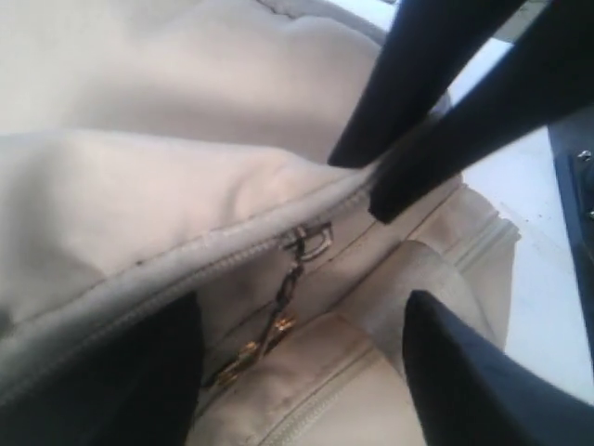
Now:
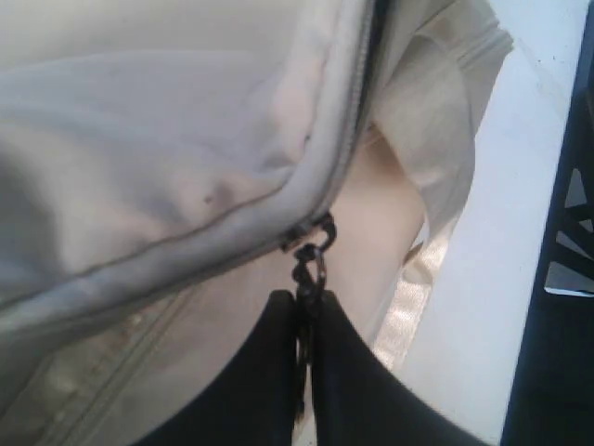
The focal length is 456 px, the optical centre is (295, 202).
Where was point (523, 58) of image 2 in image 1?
[512, 220]
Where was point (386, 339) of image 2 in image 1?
out of view
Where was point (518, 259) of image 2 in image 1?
out of view
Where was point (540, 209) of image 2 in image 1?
[585, 383]
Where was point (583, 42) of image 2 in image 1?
[562, 197]
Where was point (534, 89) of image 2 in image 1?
[532, 250]
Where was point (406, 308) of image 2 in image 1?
out of view
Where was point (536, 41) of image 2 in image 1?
[518, 202]
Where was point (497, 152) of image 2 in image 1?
[519, 324]
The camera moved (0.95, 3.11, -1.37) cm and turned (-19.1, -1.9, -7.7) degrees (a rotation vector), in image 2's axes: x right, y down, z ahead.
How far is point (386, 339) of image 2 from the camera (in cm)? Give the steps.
Same point in image 1: out of view, so can't triangulate
Depth by eye: about 25.2 cm
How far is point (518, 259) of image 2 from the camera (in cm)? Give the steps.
Same point in image 1: out of view, so can't triangulate
Depth by eye: about 28.9 cm
